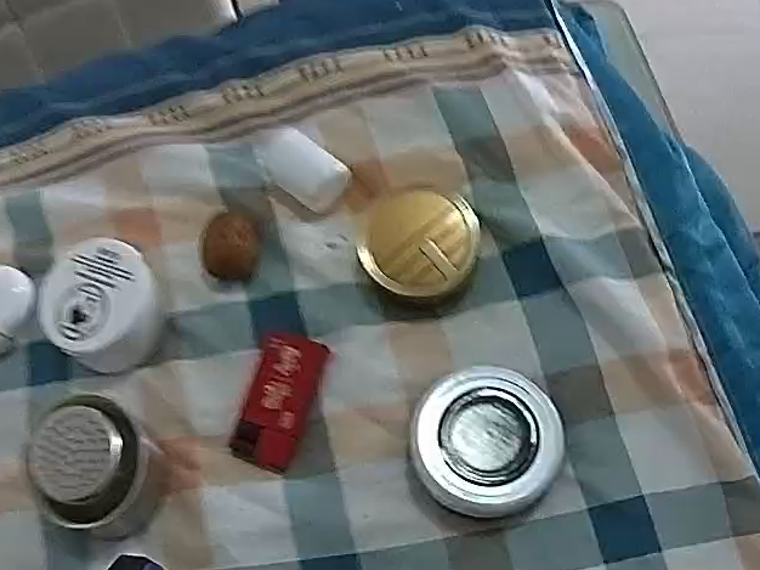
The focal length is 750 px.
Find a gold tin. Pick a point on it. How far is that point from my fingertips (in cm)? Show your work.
Where the fingertips would meet: pixel (490, 555), depth ≈ 12.9 cm
Gold tin: pixel (420, 238), depth ≈ 39.3 cm
Ahead = object depth - fingertip depth = 39.3 - 12.9 = 26.4 cm
Right of the fingertips ≈ -3.4 cm
Down from the fingertips ≈ -9.5 cm
Distance = √(ahead² + right² + down²) = √(26.4² + (-3.4)² + (-9.5)²) = 28.3 cm
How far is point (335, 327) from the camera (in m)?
0.40
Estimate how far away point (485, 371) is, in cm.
37.4
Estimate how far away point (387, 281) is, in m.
0.39
